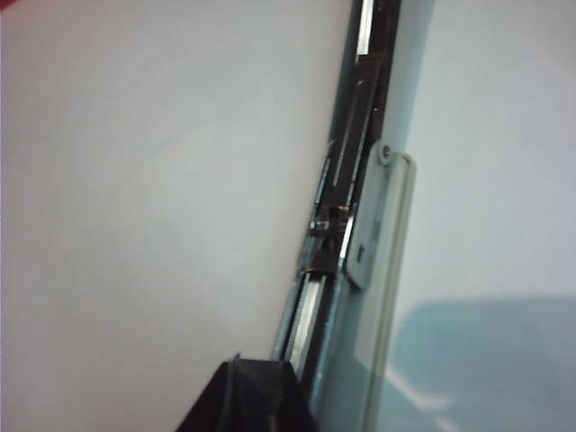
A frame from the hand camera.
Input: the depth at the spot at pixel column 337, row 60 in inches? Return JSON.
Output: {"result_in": 8.0}
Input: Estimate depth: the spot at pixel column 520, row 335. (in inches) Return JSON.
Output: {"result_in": 5.0}
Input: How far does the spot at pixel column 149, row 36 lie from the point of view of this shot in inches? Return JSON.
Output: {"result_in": 11.1}
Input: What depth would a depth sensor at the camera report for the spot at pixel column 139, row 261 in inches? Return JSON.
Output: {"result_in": 7.9}
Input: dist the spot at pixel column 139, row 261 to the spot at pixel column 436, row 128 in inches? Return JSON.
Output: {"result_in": 5.9}
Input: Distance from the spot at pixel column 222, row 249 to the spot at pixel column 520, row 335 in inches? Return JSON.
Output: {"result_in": 4.7}
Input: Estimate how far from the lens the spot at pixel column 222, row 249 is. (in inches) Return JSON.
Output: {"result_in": 7.2}
